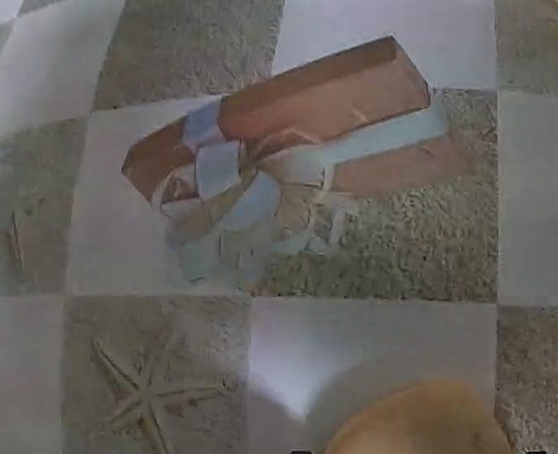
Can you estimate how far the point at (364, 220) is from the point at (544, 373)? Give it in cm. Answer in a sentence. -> Between the point at (544, 373) and the point at (364, 220), the distance is 6.3 centimeters.
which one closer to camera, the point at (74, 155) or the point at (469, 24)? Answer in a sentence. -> For the point at (74, 155) versus the point at (469, 24), closer to the camera is the point at (469, 24).
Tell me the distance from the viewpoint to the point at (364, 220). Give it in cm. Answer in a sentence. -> The point at (364, 220) sits 13.6 centimeters from the camera.
